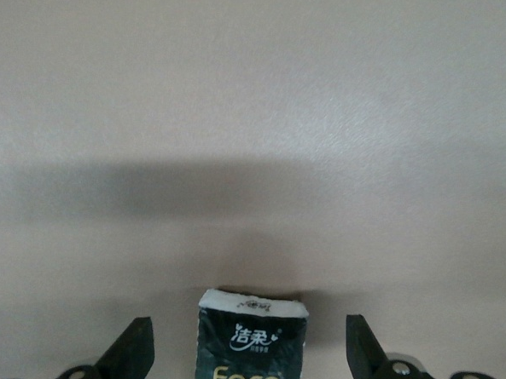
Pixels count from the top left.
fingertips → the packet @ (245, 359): 17 millimetres.
